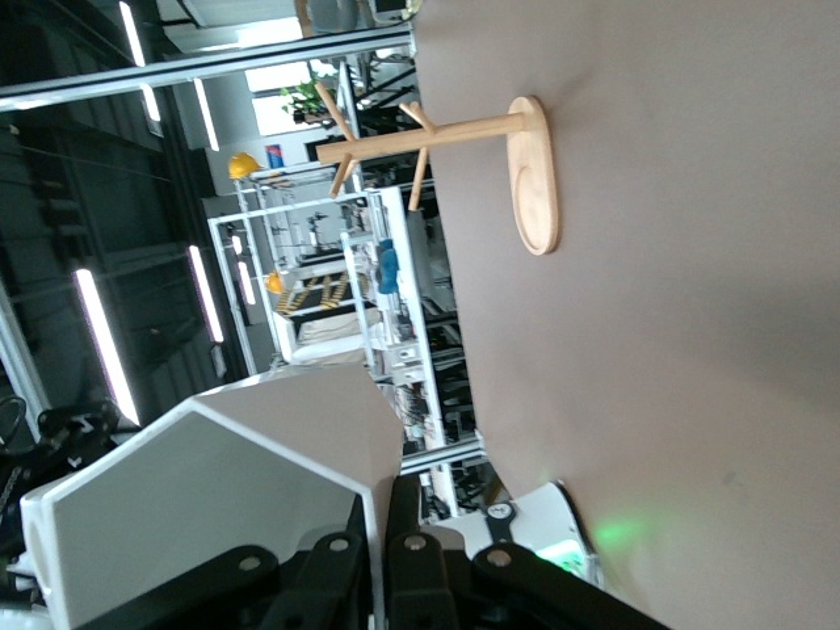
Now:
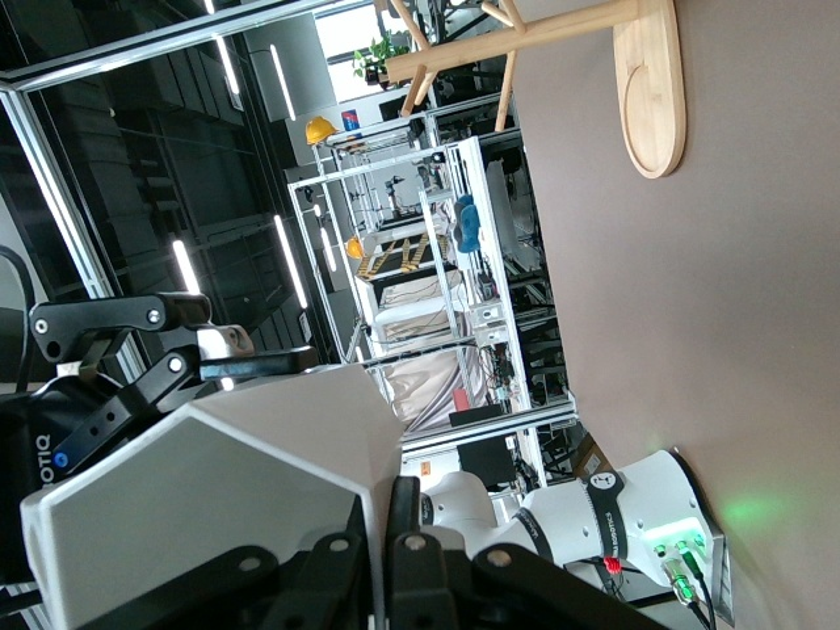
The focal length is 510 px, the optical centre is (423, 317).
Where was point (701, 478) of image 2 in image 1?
[579, 506]
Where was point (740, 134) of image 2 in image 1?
[594, 233]
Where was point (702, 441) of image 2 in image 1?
[579, 474]
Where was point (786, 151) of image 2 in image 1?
[622, 252]
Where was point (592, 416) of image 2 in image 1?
[497, 453]
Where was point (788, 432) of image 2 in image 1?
[633, 465]
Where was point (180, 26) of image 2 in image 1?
[106, 75]
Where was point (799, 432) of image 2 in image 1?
[640, 465]
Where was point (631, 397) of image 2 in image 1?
[527, 435]
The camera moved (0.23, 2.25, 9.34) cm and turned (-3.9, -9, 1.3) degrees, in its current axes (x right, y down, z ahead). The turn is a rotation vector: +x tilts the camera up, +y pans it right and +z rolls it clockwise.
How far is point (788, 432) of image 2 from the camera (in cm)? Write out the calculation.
Same point in image 1: (633, 465)
Lens distortion: small
Without the rotation = (633, 465) rotated by (3.9, 9, -1.3) degrees = (732, 432)
Parallax in x = 732 - 788 = -56 px
Pixels from centre = 732 - 423 = 309 px
Depth = (focal length * move right - pixels from centre * move ahead) / parallax = (510 * 0.23 - 309 * 9.34) / (-56) = (117.3 - 2886.06) / (-56) = -2768.76 / (-56) = 49.4 cm
